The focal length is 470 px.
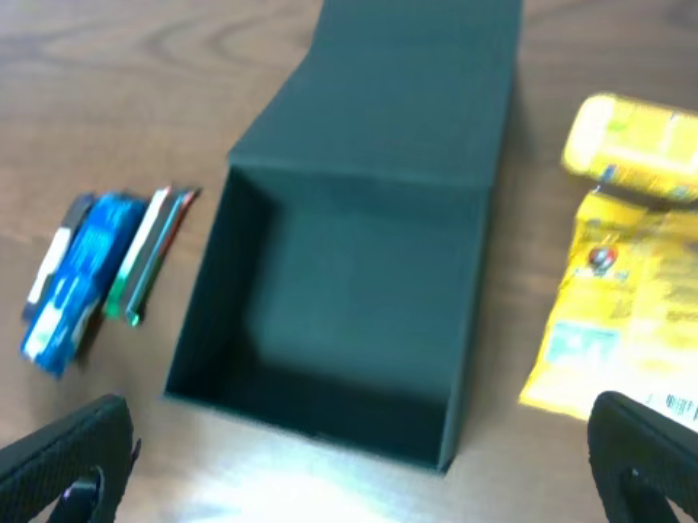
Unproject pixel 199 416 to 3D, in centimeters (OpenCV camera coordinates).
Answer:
(-12.5, 13.0, 39.8)

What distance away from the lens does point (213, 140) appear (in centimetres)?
47.6

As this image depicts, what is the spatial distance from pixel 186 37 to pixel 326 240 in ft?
1.023

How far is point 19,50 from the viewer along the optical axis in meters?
0.604

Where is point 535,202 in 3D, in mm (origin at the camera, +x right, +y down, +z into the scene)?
(148, -47, 371)

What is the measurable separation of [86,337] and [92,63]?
1.093ft

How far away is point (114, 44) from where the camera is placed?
1.830ft

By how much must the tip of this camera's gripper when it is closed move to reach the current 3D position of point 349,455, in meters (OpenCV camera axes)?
(0.000, 0.112, 0.261)

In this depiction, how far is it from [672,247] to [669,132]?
0.075 metres

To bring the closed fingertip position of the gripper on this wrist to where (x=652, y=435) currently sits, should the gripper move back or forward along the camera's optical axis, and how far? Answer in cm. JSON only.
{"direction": "back", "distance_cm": 2.1}

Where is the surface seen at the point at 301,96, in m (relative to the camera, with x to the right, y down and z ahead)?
(-0.042, -0.146, 0.417)

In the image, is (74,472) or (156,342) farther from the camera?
(156,342)

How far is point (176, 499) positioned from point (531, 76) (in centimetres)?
46.1

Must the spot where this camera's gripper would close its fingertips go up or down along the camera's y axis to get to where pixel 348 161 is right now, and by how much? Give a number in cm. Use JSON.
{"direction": "up", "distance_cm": 10.5}

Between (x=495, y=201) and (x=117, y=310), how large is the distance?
34.5cm

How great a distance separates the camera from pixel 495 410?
337mm

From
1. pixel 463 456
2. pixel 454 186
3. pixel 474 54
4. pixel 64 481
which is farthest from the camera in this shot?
pixel 474 54

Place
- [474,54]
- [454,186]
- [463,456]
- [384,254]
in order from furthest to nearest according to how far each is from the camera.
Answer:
1. [474,54]
2. [384,254]
3. [463,456]
4. [454,186]

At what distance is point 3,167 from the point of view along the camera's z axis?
1.800 ft

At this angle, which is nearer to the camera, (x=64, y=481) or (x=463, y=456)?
(x=64, y=481)

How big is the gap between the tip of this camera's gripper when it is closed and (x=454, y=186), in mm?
240

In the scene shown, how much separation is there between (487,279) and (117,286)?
1.069 ft

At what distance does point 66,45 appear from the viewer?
0.581 m

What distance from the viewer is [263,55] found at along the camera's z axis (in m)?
0.490

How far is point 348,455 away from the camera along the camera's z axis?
1.168ft

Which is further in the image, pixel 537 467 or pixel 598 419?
pixel 537 467

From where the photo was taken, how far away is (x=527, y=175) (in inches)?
14.90
